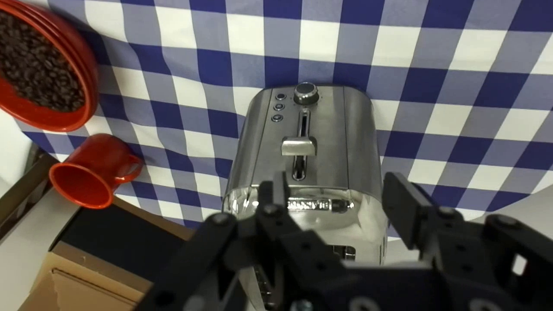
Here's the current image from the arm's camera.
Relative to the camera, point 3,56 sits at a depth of 40 cm.
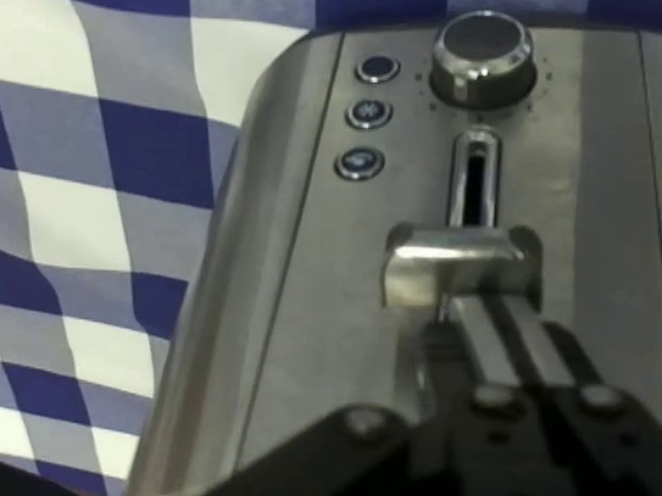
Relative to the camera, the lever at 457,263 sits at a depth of 17 cm.
